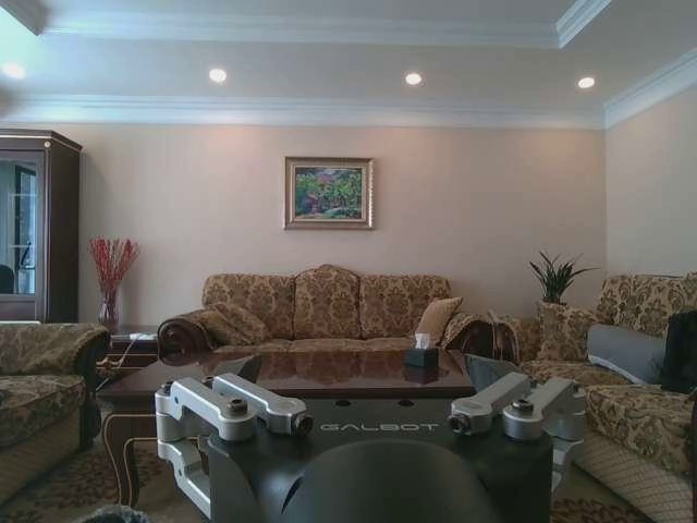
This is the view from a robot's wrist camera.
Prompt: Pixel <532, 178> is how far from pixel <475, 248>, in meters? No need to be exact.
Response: 0.86 meters

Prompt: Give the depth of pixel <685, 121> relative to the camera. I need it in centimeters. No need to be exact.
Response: 313 centimeters

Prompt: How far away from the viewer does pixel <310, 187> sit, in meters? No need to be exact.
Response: 3.86 meters

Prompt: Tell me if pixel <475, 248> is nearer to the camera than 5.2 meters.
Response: yes

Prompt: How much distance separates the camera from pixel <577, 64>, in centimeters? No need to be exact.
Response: 322 centimeters

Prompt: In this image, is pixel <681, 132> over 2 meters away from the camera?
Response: yes

